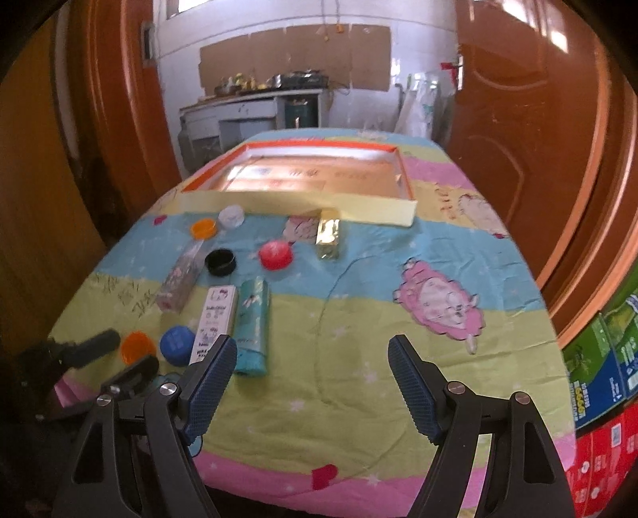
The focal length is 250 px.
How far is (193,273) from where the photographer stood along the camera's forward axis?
0.209 metres

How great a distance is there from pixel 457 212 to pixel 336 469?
1.042ft

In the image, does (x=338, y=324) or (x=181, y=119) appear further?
(x=181, y=119)

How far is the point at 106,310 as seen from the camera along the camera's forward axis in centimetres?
18.3

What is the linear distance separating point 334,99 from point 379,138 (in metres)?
1.608

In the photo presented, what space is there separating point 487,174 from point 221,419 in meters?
0.940

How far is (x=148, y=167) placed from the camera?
1.041 feet

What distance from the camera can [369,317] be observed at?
17.6 cm

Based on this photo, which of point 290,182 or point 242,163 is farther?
point 242,163

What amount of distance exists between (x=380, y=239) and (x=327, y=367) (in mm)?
144

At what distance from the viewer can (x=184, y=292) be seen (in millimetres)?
191

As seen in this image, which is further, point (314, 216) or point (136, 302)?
point (314, 216)

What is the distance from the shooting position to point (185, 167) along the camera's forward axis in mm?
2157

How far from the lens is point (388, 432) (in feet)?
0.380

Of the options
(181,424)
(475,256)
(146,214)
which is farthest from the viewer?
(146,214)

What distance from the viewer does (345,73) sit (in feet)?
5.168

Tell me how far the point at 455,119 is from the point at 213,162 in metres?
1.040

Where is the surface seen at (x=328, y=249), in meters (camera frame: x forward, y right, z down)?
(0.219, 0.012, -0.021)

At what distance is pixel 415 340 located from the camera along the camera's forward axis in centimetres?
15.9

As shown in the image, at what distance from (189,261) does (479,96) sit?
104.0cm

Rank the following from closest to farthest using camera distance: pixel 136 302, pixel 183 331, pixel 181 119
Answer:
pixel 183 331
pixel 136 302
pixel 181 119

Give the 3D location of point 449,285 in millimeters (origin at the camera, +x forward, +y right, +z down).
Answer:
(194, 120, 11)

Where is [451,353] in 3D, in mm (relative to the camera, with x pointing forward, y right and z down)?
(149, 97, 57)
